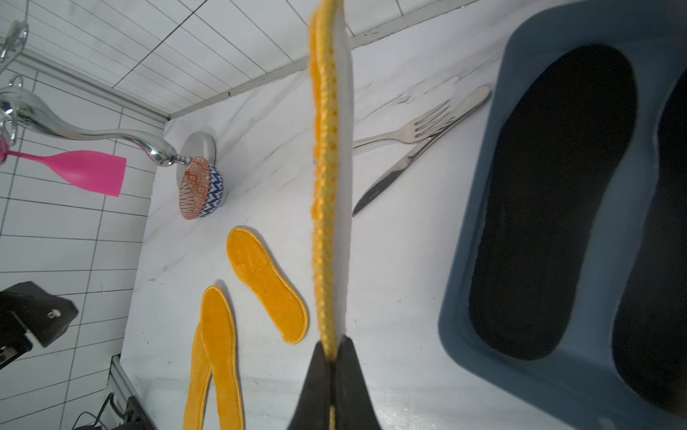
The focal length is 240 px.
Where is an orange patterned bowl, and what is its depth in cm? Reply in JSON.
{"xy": [201, 190], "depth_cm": 45.5}
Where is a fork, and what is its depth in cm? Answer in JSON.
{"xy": [420, 127], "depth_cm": 27.5}
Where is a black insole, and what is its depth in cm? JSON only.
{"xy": [566, 133], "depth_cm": 19.2}
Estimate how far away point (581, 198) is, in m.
0.183
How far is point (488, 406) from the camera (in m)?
0.205
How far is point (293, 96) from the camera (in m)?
0.418
